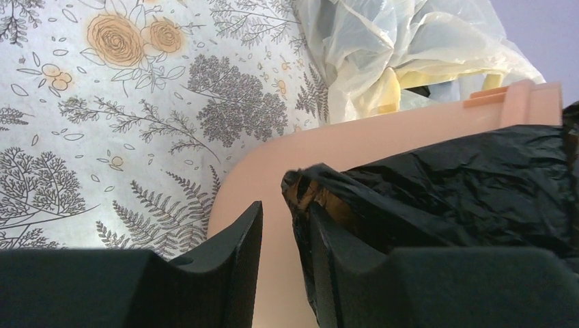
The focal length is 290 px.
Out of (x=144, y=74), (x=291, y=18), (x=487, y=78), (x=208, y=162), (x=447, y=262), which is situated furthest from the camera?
(x=487, y=78)

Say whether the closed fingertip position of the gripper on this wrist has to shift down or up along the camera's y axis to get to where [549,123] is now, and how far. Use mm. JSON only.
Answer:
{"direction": "up", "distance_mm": 37}

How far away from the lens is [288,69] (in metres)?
0.36

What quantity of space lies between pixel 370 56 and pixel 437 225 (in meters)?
0.31

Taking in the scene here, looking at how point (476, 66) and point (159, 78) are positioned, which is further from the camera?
point (476, 66)

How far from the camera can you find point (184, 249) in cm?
25.9

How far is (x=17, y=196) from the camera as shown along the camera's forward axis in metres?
0.18

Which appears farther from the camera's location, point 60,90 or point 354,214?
point 60,90

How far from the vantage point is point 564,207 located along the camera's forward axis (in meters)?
0.09

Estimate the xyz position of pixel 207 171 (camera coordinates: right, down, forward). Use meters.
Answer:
(-0.079, 0.004, 0.278)

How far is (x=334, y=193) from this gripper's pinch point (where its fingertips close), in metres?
0.04

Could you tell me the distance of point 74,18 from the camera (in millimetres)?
204

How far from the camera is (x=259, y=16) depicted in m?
0.33

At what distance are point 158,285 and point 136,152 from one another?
222 mm

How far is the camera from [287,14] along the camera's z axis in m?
0.36

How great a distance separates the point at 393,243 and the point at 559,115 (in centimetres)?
9.0

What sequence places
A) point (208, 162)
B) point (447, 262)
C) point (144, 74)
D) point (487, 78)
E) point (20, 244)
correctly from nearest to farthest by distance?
1. point (447, 262)
2. point (20, 244)
3. point (144, 74)
4. point (208, 162)
5. point (487, 78)

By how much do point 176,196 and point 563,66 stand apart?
0.82 m

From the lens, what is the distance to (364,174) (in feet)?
0.41

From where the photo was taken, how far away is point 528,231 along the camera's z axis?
3.62 inches

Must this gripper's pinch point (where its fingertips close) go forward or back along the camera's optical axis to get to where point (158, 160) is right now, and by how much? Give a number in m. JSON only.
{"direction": "forward", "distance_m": 0.096}

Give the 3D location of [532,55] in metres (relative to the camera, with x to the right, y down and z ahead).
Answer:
(0.550, -0.255, 0.660)

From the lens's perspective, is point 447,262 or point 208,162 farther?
point 208,162

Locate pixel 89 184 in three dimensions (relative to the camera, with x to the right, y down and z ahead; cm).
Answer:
(-14.4, 1.3, 20.9)

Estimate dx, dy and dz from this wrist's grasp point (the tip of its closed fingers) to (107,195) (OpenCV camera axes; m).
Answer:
(-0.134, 0.003, 0.067)

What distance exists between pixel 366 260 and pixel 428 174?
2.21 inches

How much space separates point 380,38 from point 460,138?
0.864 ft
